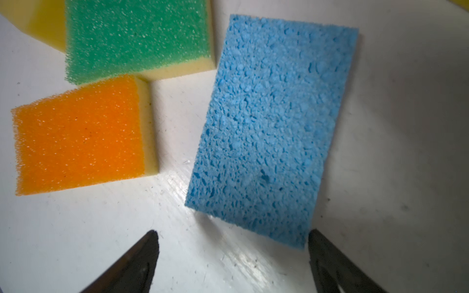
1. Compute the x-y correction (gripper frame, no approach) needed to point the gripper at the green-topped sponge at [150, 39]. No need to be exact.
6 cm left / 10 cm up
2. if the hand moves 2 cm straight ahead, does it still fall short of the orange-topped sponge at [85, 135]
yes
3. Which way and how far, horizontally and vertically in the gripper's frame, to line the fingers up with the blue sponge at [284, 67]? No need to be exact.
3 cm right / 8 cm up
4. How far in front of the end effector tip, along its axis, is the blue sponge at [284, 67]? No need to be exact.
5 cm
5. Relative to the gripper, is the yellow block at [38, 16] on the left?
yes
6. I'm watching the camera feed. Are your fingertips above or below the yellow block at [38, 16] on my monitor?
below
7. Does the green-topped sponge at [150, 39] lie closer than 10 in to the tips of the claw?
yes
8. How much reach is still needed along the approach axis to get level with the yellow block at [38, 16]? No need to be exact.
9 cm
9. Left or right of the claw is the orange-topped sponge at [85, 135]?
left
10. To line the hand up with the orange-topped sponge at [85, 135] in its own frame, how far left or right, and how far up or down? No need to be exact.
11 cm left / 4 cm up
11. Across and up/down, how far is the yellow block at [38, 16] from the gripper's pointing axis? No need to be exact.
15 cm left / 11 cm up
